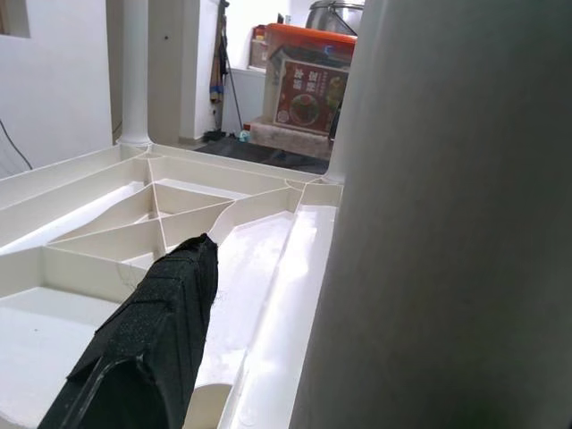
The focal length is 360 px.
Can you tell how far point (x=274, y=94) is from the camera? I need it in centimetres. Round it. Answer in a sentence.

In this image, the depth of point (x=274, y=94) is roughly 114 cm.

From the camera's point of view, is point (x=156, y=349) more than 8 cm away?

No.

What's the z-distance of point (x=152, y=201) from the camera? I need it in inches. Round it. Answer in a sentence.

Relative to the camera, point (x=152, y=201) sits at a depth of 18 in.

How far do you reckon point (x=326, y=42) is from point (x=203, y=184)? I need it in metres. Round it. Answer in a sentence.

The actual distance between point (x=326, y=42) and point (x=203, y=184) is close to 0.72 m.

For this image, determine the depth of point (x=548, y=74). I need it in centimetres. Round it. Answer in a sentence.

The camera sees point (x=548, y=74) at a depth of 7 cm.

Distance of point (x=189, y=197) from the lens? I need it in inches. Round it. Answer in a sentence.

The depth of point (x=189, y=197) is 18 in.

